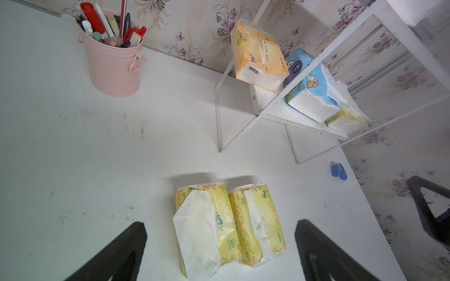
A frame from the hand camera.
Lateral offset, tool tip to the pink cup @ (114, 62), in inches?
left: 7.4
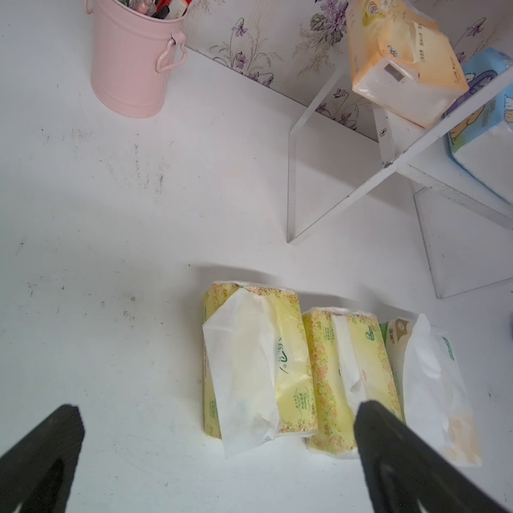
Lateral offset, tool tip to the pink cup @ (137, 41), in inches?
left: 3.3
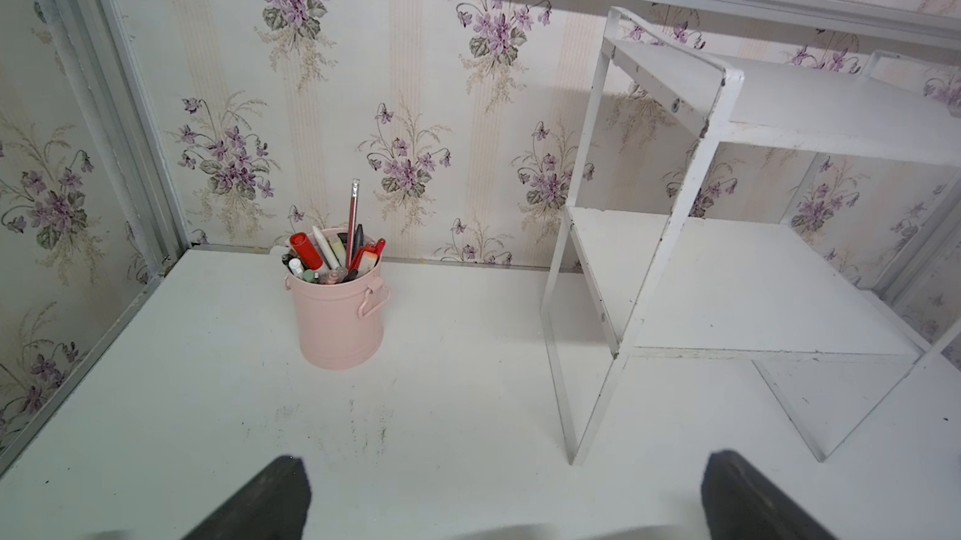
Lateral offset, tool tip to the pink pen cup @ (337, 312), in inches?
left: 6.8
